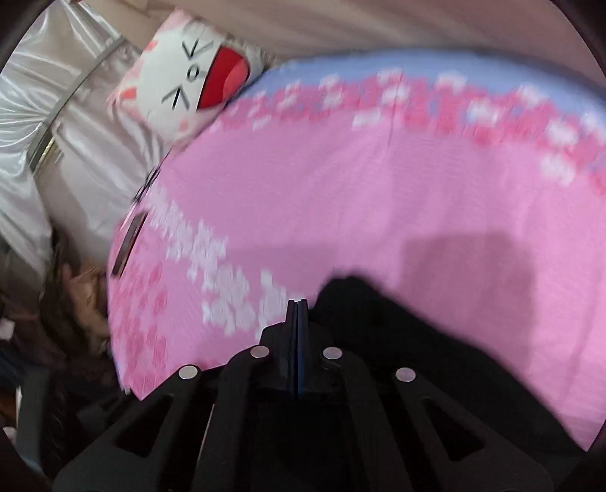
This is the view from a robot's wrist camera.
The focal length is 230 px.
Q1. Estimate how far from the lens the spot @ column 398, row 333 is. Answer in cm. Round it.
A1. About 10 centimeters.

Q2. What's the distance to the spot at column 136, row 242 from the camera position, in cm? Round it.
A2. About 39 centimeters.

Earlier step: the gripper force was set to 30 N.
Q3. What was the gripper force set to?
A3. 30 N

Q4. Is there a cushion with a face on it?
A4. Yes, a cushion with a cartoon face is at the upper left.

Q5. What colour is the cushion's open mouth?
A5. Red and black

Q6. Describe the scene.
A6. A pink sheet with white and darker pink flower shapes covers a large surface, with a blue band along its far edge. A cartoon-faced cushion sits at the upper left, a small dark slim object lies near the left edge, and shiny silvery fabric hangs beyond it. Black gripper fingers and a piece of black cloth are at the bottom.

